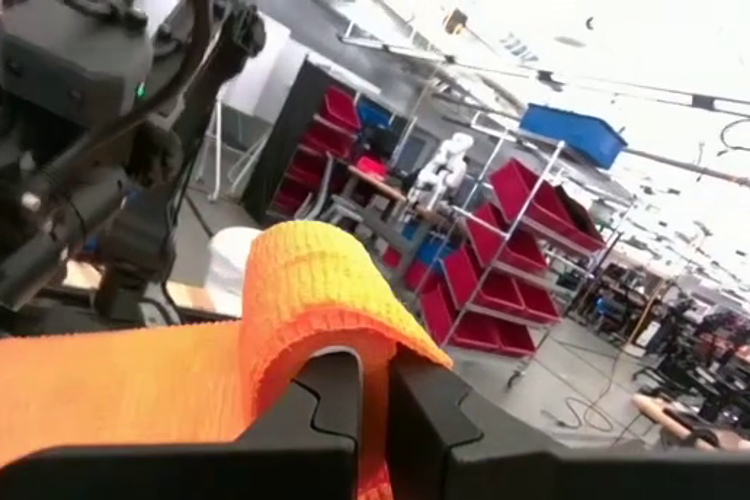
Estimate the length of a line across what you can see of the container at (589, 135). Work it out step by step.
Physical span ≈ 59.9 cm
Edges: (528, 107), (618, 152)
Span in the image = √((618 - 528)² + (152 - 107)²) = 101 px
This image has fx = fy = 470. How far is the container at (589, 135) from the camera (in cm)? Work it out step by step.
Depth = focal length × physical span / span in the image = 470 × 59.9 / 101 = 278.7 cm
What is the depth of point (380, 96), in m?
5.148
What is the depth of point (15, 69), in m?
0.203
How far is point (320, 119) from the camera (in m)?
4.435
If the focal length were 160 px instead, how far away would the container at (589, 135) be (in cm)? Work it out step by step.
Depth = focal length × physical span / span in the image = 160 × 59.9 / 101 = 94.9 cm
